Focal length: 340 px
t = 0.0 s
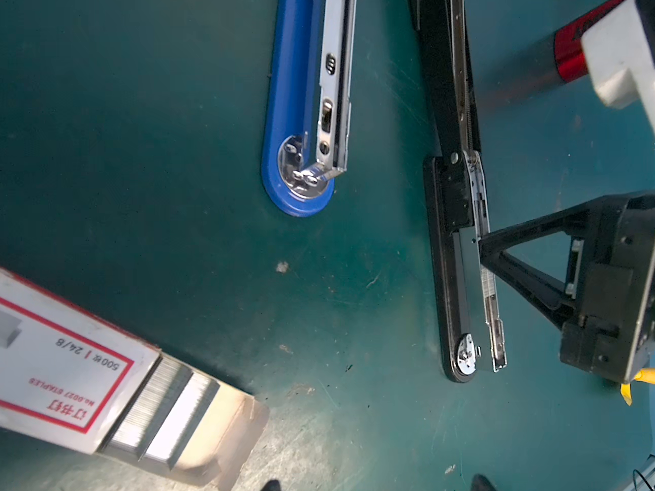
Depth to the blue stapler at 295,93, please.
17.5 centimetres.
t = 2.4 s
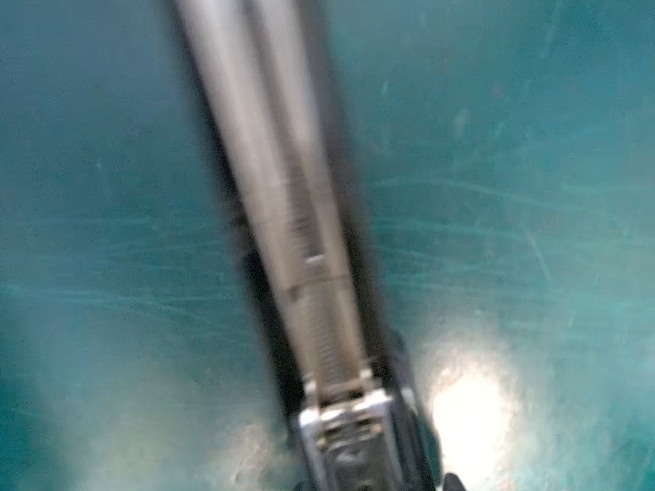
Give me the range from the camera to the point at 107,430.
9.4 centimetres.
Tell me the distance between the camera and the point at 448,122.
8.0 centimetres.
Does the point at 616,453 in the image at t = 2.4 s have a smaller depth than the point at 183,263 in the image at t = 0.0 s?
Yes.
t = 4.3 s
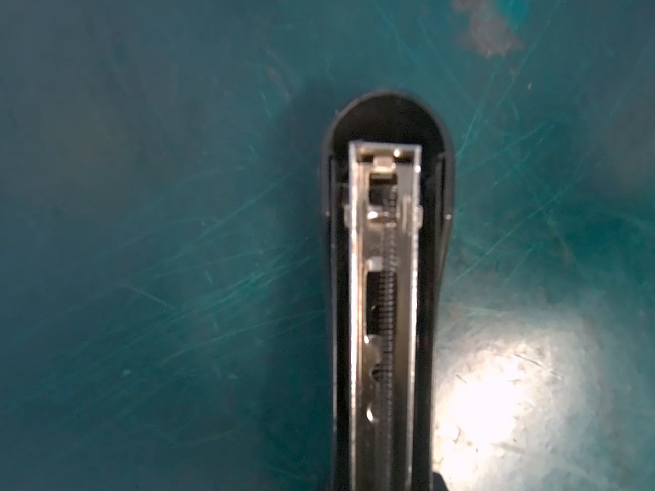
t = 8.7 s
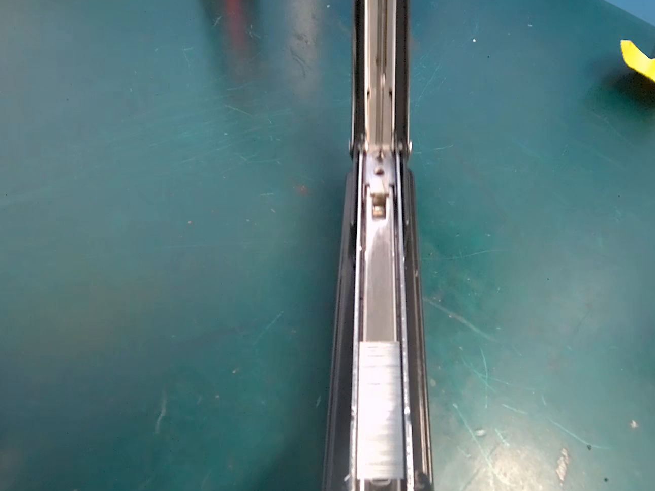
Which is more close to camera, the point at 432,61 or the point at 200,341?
The point at 200,341.
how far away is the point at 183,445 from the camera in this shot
11.2 centimetres.
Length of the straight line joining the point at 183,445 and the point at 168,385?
2.0 centimetres.
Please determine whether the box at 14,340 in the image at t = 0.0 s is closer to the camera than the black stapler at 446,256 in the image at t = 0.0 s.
Yes.
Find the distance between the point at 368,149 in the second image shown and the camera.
8.2 centimetres.
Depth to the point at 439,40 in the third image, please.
9.3 centimetres.
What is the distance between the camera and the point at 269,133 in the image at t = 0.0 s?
17.3 centimetres.
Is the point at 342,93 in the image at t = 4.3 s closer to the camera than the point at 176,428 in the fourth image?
Yes.
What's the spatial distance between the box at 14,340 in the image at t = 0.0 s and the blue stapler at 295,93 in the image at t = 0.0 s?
13.8 centimetres.
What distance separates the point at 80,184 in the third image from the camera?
9.6 centimetres.
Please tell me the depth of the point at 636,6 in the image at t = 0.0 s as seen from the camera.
12.1 centimetres.
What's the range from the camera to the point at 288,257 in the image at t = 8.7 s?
15.4 centimetres.
